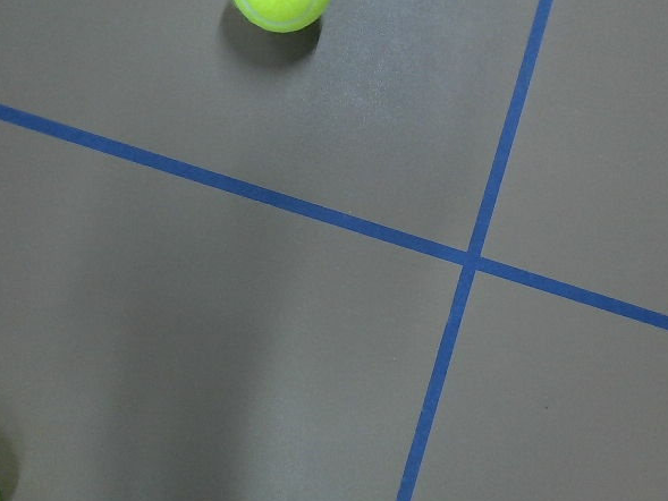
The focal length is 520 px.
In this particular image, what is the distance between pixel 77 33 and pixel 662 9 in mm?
434

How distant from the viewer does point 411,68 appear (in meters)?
0.378

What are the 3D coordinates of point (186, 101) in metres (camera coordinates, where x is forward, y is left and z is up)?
(0.364, 0.103, 0.104)

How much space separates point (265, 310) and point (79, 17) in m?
0.240

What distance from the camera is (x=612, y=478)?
14.91 inches

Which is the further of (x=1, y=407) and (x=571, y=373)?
(x=571, y=373)

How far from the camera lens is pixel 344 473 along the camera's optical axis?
363 mm

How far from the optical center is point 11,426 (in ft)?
1.136

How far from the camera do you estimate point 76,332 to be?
35.2 cm

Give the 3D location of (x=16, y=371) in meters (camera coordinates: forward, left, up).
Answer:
(0.348, 0.210, -0.080)

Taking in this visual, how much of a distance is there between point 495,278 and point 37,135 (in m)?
0.333

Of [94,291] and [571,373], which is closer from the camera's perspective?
[94,291]

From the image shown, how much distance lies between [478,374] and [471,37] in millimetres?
246

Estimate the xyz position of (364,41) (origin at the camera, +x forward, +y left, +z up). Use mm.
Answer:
(376, -22, 152)

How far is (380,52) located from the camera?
0.377 meters

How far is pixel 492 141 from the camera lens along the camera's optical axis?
0.381m

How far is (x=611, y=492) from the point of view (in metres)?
0.378

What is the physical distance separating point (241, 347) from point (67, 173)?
6.56 inches

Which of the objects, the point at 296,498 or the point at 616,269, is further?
the point at 616,269

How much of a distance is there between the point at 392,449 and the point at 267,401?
9.4 centimetres

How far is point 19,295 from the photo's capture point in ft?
1.148
